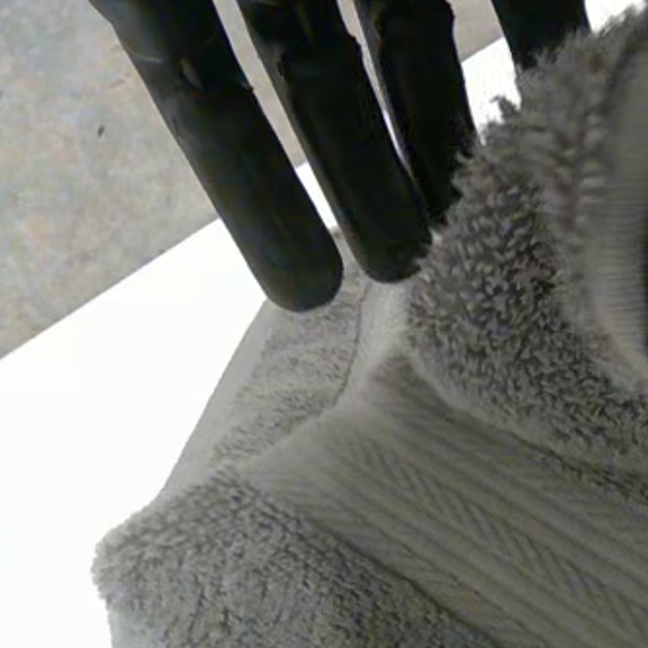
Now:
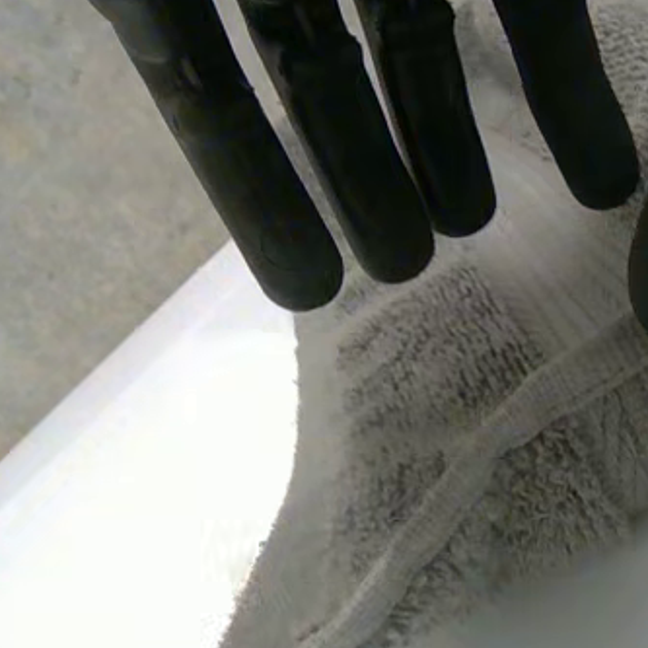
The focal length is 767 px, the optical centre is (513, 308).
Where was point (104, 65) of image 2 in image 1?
[30, 90]
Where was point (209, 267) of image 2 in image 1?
[107, 296]
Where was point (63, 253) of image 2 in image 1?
out of view
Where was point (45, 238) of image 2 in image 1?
out of view
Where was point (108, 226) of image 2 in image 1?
[5, 245]
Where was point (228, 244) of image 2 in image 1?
[127, 281]
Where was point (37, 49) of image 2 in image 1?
out of view
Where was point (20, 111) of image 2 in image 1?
out of view
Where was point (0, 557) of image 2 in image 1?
out of view
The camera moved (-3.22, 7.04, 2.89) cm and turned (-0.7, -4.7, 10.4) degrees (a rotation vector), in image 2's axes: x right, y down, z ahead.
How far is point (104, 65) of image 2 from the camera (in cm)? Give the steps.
Match in image 1: (30, 90)
Lens distortion: small
Corrected for the turn = (30, 90) rotated by (0.7, 4.7, -10.4) degrees = (82, 172)
Disparity in y = 172 - 65 = 107 px
Pixels from centre = 172 - 308 = -136 px
Depth = (focal length * move down - pixels from centre * move ahead) / disparity = (767 * 7.04 - (-136) * 2.89) / 107 = (5399.68 - (-393.04)) / 107 = 5792.72 / 107 = 54.1 cm
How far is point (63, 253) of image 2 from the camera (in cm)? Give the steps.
Match in image 1: out of view, so can't triangulate
Depth ≈ 54.7 cm
